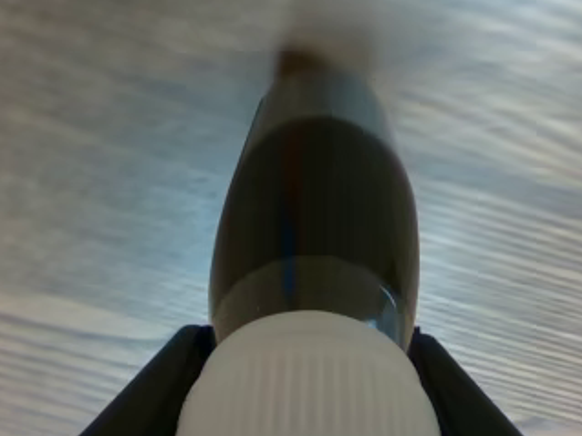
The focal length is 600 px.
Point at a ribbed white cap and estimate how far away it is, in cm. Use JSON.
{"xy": [305, 402], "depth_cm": 6.3}
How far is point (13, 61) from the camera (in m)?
0.166
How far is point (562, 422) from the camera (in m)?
0.215
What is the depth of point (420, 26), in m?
0.156
